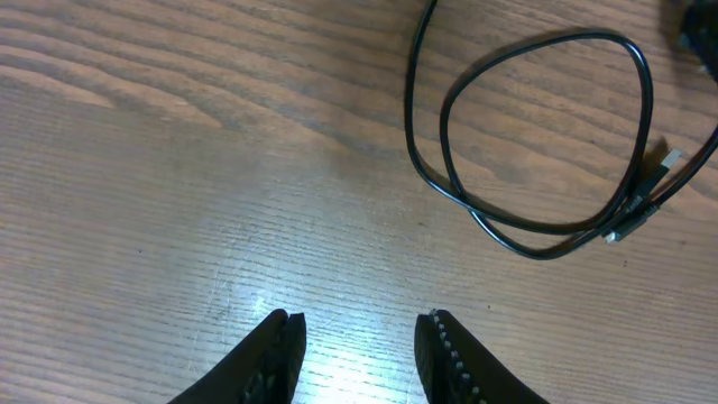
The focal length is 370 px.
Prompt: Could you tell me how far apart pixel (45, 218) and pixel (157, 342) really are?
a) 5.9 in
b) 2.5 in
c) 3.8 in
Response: c) 3.8 in

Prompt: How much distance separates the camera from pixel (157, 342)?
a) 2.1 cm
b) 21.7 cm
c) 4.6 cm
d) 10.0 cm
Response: b) 21.7 cm

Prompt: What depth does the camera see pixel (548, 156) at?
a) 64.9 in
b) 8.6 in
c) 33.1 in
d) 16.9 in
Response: b) 8.6 in

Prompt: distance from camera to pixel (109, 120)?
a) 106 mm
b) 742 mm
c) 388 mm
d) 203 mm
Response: d) 203 mm

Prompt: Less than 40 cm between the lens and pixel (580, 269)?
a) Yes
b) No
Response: a) Yes

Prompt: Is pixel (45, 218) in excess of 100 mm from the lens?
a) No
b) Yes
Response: b) Yes

